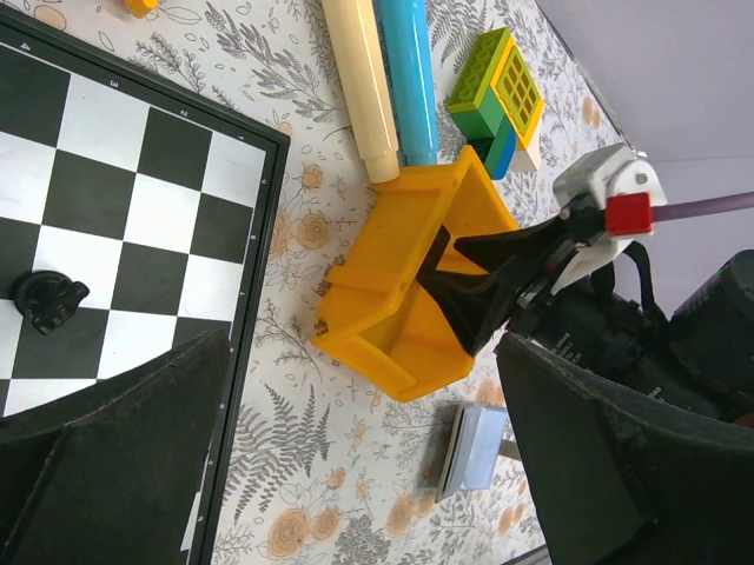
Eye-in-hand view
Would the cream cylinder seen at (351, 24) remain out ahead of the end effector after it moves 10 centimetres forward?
Yes
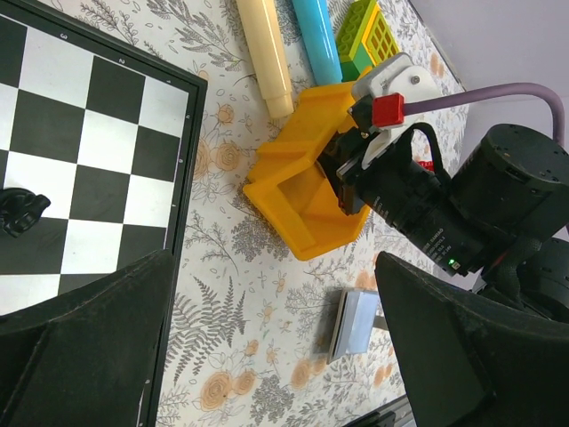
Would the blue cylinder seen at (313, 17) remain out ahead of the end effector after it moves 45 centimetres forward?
No
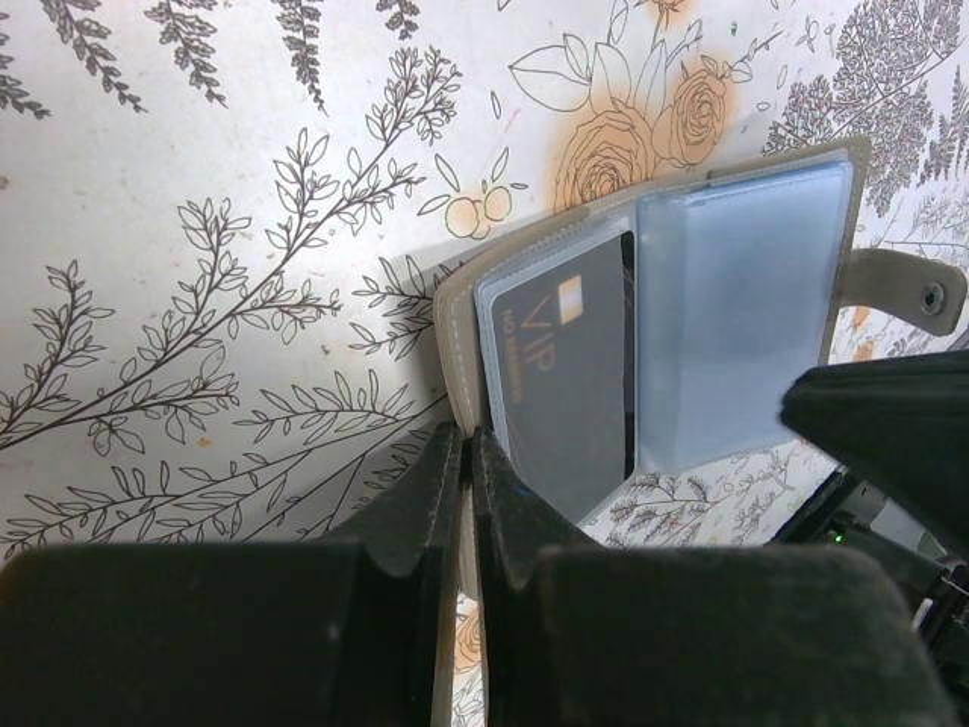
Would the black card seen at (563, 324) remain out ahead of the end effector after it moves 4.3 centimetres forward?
No
